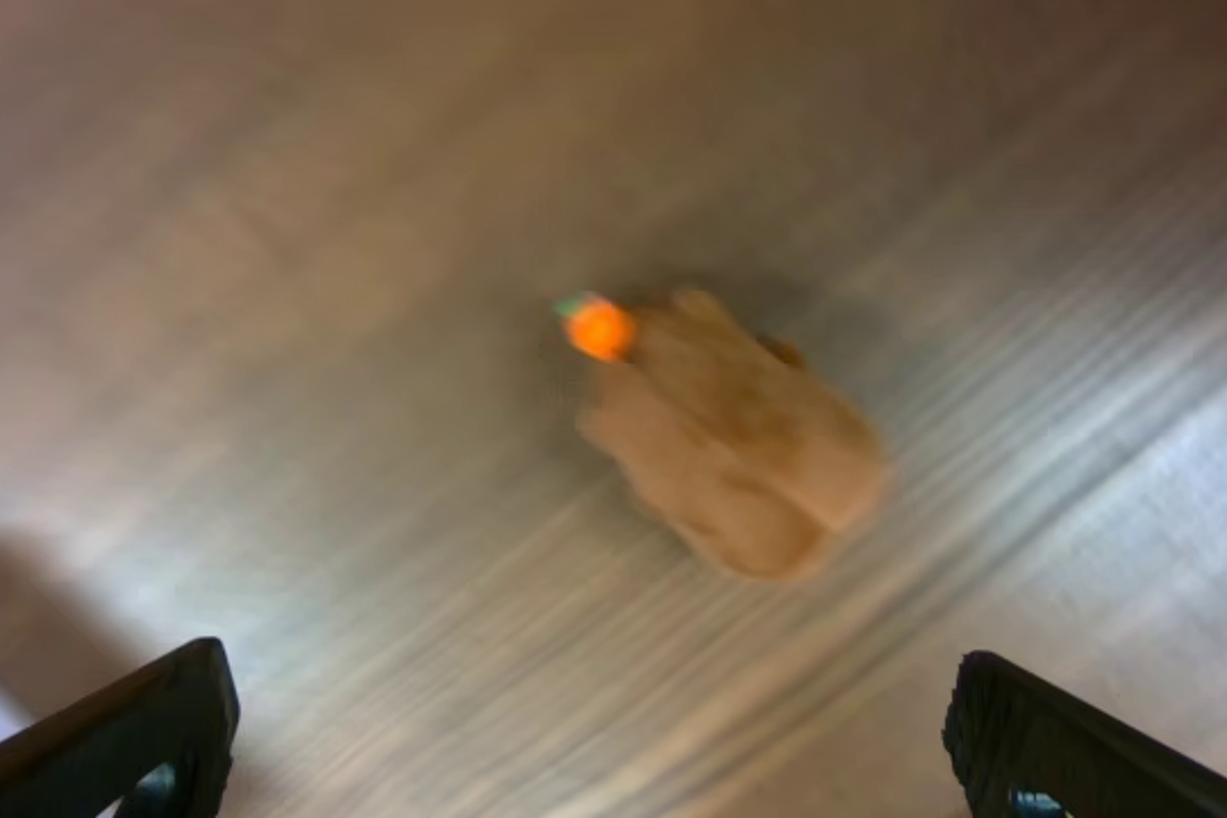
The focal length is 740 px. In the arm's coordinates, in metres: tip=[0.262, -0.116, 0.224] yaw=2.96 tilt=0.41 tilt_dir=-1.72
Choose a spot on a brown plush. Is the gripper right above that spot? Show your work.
Brown plush: pixel (744, 451)
Spot straight below the gripper: (613, 471)
Error right in the picture ≈ 0.046 m
Error up in the picture ≈ 0.017 m
Picture right, in the arm's axes = (cos(yaw), sin(yaw)) = (cos(2.96), sin(2.96)) = (-0.984, 0.181)
Picture up, in the arm's axes = (-sin(yaw), cos(yaw)) = (-0.181, -0.984)
Move = error right * picture right + error up * picture up = 0.046 * (-0.984, 0.181) + 0.017 * (-0.181, -0.984) = (-0.048, -0.008) m
Goal = tip + move = (0.262, -0.116) + (-0.048, -0.008) = (0.214, -0.124) m
Length of the move = sqrt((-0.048)^2 + (-0.008)^2) = 0.049 m
Lined up (within 0.02 m)? 0.049 >= 0.02, so no
